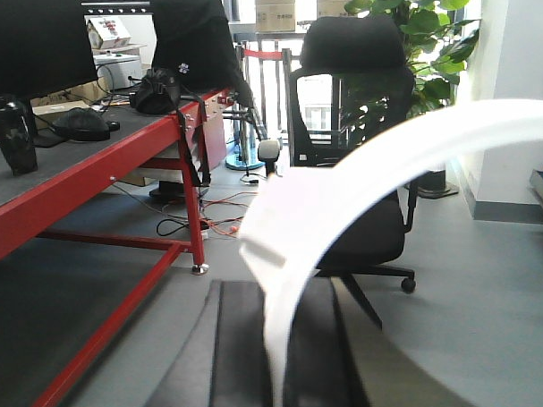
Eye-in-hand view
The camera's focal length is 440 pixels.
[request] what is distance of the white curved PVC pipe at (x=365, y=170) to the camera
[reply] The depth is 9.1 centimetres.
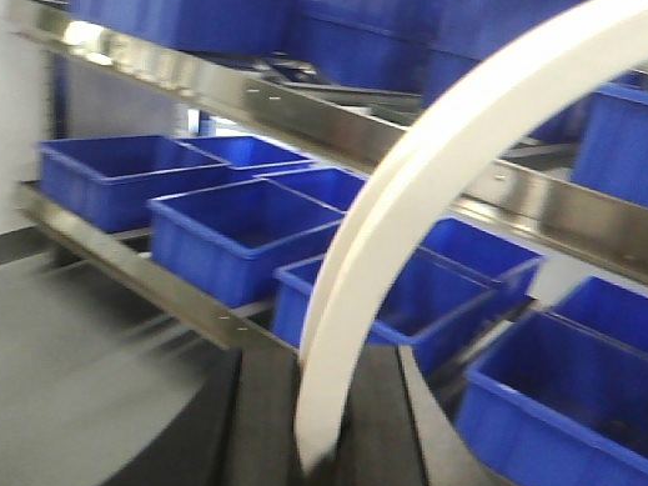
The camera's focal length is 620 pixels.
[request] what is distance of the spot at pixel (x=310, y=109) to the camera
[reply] The depth is 113.5 centimetres.
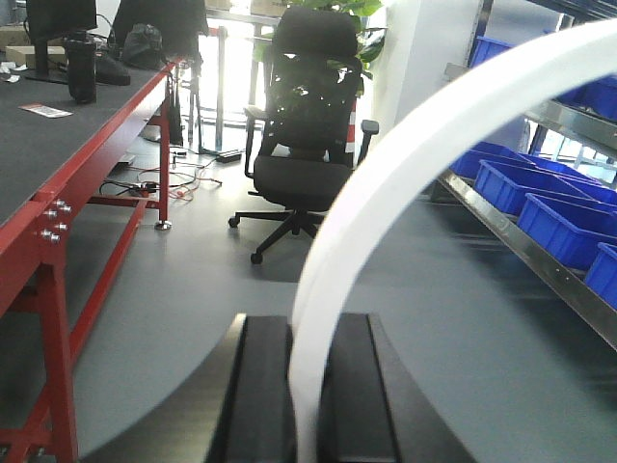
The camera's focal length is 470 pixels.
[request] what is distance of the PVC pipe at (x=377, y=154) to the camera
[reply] The depth is 8.7 centimetres.
